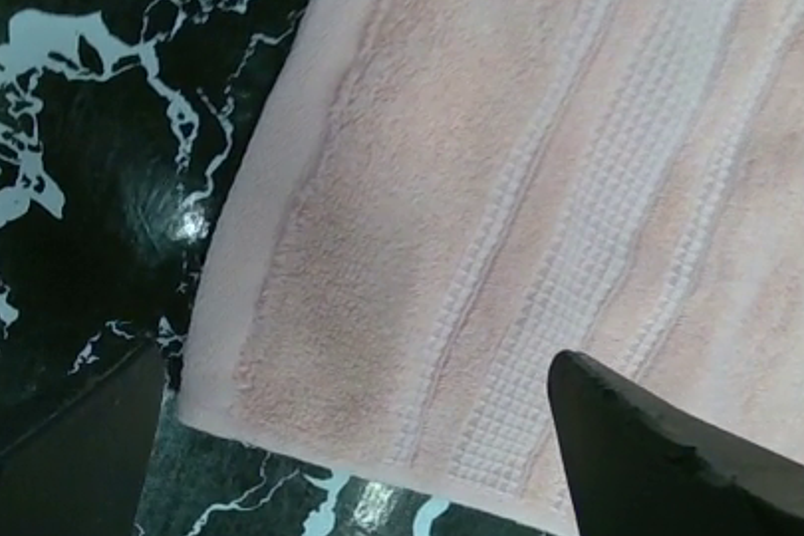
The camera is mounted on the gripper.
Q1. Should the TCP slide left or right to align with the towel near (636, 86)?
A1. right

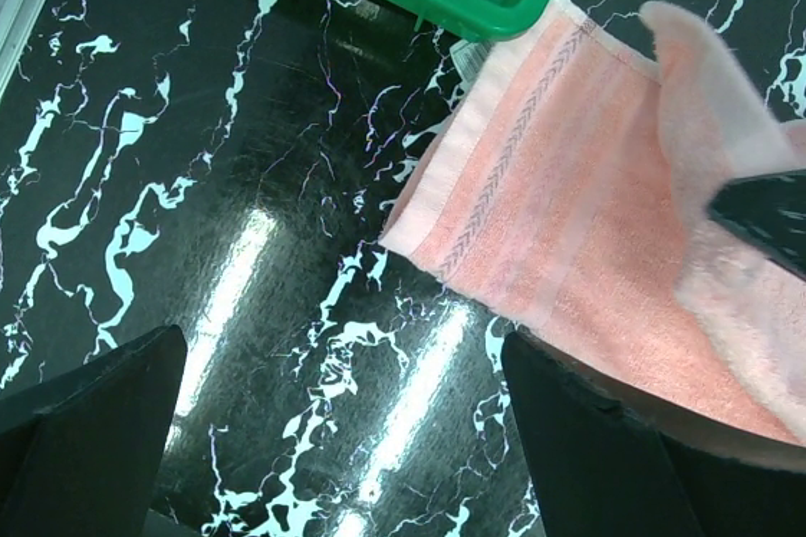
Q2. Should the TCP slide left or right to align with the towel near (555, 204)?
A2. right

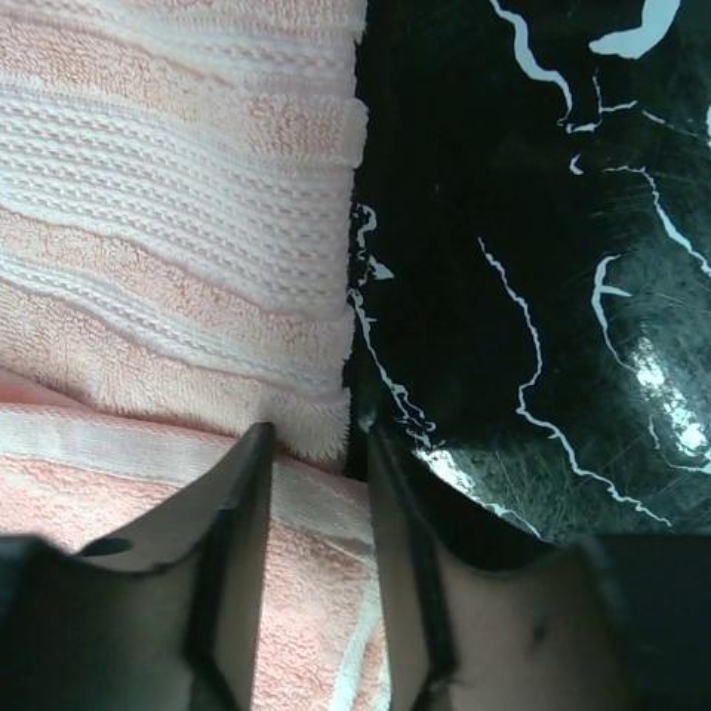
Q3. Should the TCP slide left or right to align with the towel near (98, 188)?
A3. left

